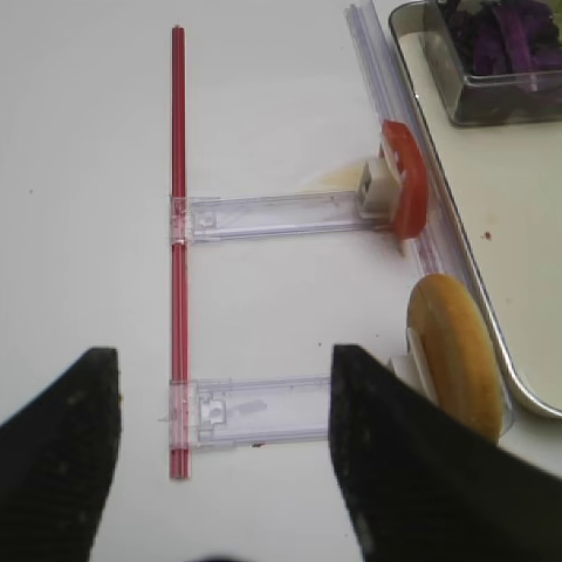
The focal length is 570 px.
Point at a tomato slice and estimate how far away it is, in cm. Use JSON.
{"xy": [409, 223], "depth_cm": 36.8}
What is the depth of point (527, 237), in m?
0.390
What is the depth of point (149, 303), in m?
0.379
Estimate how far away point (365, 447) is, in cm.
9.8
